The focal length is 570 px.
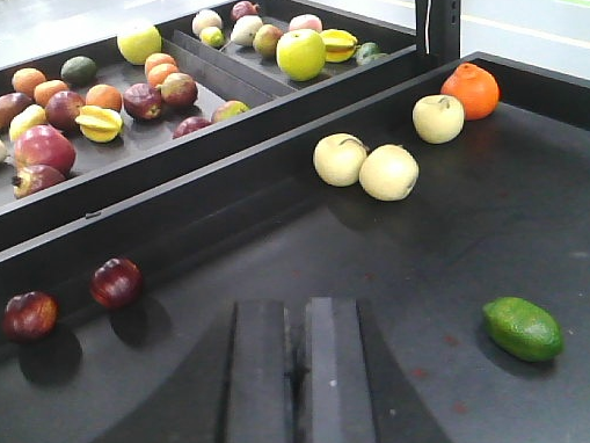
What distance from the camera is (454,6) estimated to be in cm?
100.0

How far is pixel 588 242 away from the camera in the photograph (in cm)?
71.2

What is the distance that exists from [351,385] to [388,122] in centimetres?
95.5

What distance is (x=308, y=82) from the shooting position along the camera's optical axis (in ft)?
4.079

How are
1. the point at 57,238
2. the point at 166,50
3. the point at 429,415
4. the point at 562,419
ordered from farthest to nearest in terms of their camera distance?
1. the point at 166,50
2. the point at 57,238
3. the point at 562,419
4. the point at 429,415

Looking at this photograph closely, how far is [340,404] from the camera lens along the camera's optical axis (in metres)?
0.087

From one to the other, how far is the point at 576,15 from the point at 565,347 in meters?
3.166

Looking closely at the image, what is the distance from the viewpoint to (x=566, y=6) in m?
3.319

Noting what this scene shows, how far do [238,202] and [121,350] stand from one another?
307 mm

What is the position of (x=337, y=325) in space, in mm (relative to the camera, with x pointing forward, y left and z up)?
(109, -8, -20)

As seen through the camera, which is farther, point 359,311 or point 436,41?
point 436,41

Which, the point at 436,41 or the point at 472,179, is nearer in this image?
the point at 472,179

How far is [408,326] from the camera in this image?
651mm

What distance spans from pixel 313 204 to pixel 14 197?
21.36 inches

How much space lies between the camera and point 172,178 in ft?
3.139

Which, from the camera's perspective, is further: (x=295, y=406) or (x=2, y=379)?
(x=2, y=379)

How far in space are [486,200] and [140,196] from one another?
49.9 centimetres

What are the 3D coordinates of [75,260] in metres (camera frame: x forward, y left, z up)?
(0.806, 0.307, -0.054)

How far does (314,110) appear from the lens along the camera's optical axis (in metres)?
1.052

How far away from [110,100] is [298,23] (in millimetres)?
494

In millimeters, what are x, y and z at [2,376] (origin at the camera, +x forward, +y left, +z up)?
(689, 345, -182)

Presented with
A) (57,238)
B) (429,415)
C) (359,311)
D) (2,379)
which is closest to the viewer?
(429,415)

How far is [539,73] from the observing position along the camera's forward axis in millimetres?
958
